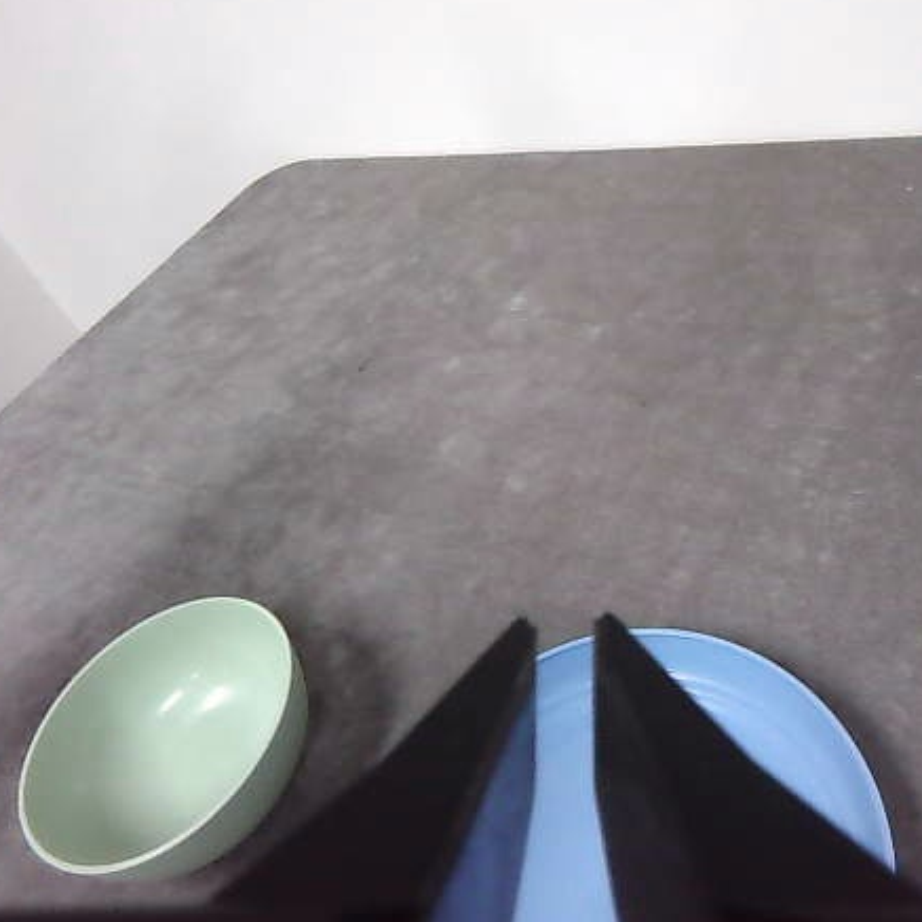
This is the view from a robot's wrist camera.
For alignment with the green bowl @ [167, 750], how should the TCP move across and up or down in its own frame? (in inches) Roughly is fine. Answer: 8 to the left, 10 down
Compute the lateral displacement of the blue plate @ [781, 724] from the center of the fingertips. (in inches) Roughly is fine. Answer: 3 to the right
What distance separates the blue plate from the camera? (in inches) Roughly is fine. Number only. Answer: 15
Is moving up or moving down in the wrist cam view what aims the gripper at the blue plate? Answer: down
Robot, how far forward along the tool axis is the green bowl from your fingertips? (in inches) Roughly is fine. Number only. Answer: 11
